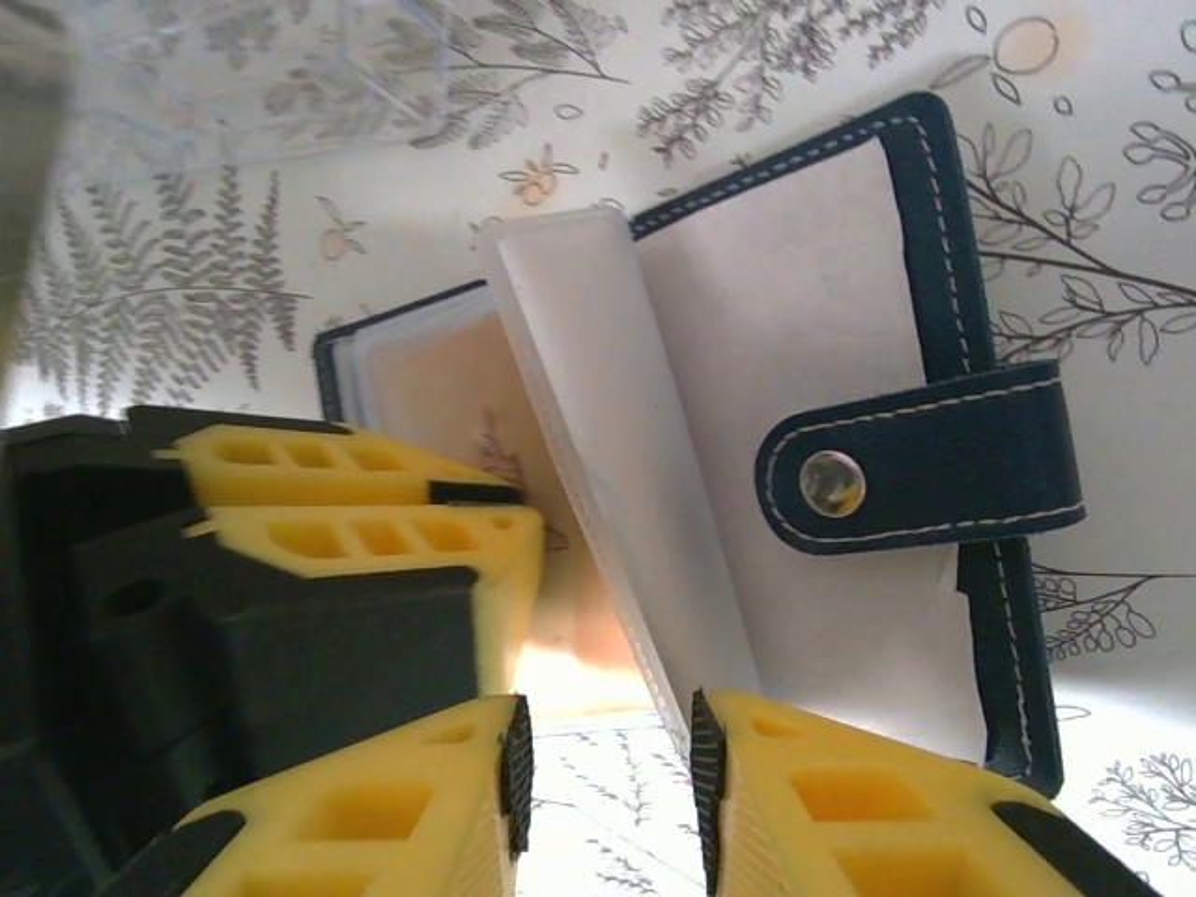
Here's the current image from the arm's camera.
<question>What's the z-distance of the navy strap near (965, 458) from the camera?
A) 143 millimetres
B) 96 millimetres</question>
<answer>B) 96 millimetres</answer>
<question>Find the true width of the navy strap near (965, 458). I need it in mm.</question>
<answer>21 millimetres</answer>
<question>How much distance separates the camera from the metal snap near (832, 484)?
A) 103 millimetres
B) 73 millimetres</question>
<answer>A) 103 millimetres</answer>
